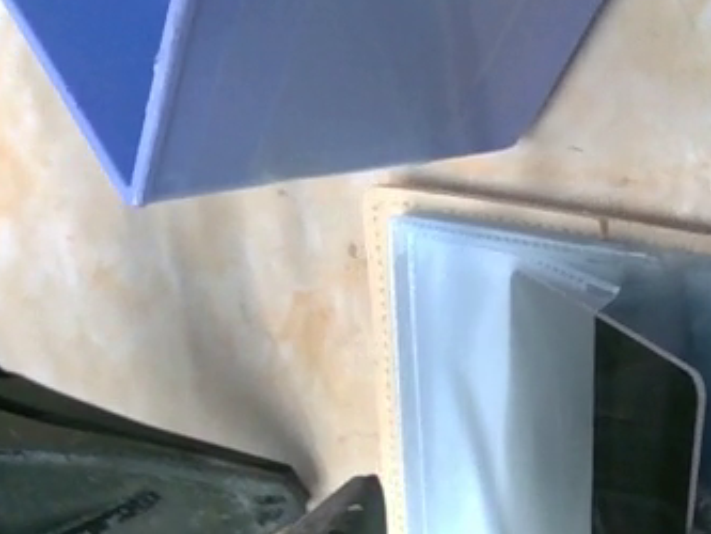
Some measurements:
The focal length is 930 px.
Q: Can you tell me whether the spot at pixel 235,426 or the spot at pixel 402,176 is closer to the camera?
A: the spot at pixel 402,176
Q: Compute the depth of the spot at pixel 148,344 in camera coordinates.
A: 31cm
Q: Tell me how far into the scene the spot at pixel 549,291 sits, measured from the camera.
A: 15cm
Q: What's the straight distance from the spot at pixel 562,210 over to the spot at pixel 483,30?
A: 4cm
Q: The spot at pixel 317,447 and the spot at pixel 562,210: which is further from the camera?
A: the spot at pixel 317,447
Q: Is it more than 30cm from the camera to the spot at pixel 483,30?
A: nope
